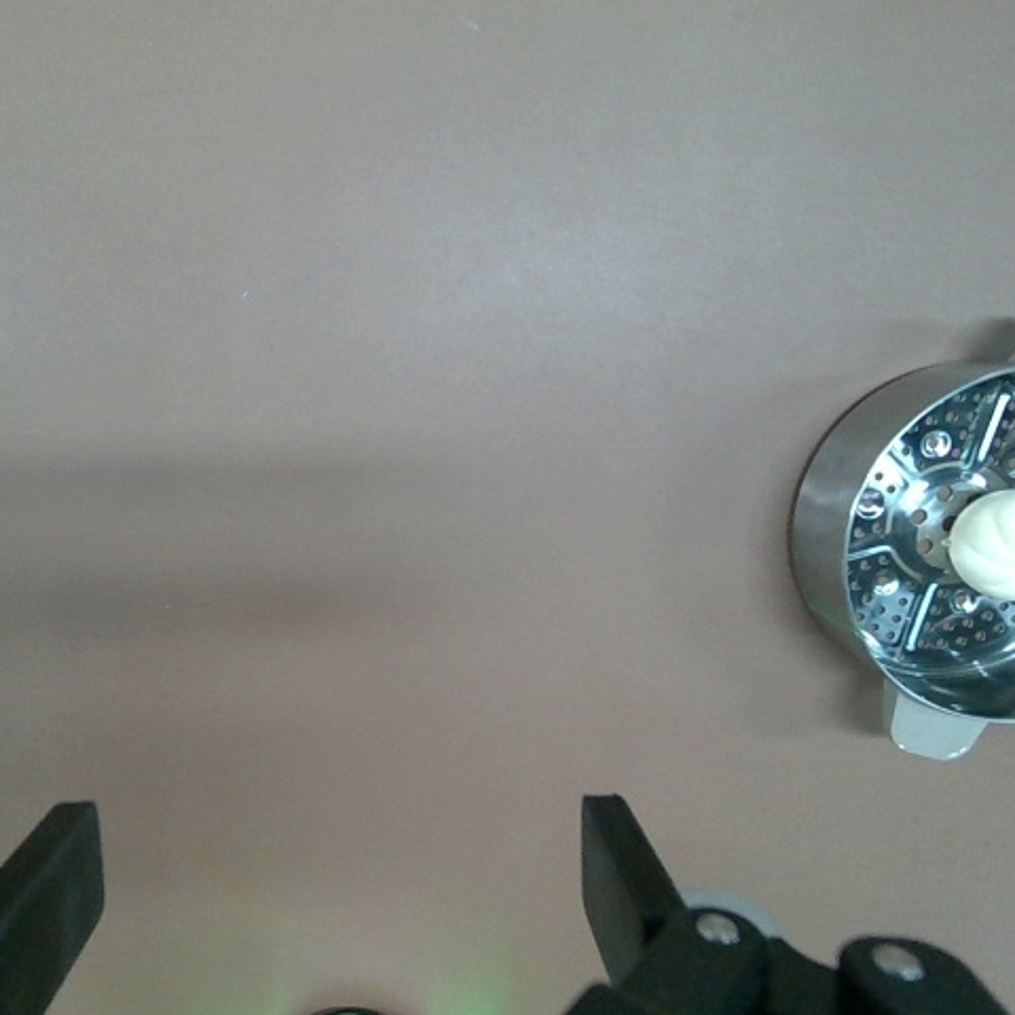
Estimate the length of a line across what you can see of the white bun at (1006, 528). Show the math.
Actual span ≈ 7.2 cm
Edges: (1006, 491), (1006, 599)
Span in pixels = 599 − 491 = 108 px
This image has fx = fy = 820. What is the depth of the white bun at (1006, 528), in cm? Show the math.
Depth = focal length × actual span / span in pixels = 820 × 7.2 / 108 = 54.7 cm
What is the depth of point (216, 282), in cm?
57.6
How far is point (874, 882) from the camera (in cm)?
65.3
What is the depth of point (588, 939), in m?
0.67
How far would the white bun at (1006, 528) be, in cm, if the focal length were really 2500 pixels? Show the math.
Depth = focal length × actual span / span in pixels = 2500 × 7.2 / 108 = 166.7 cm
